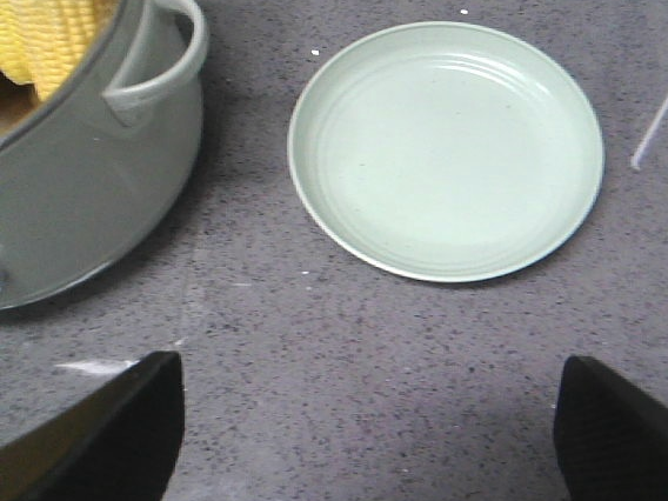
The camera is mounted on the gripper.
Where would you grab the corn, its right or left side, to pull it out toward the nearest side edge of the image?
a. right b. left

b

Suppose the image is mirrored so that its top and bottom trade places. Is the corn then on the left or right side?
a. right b. left

b

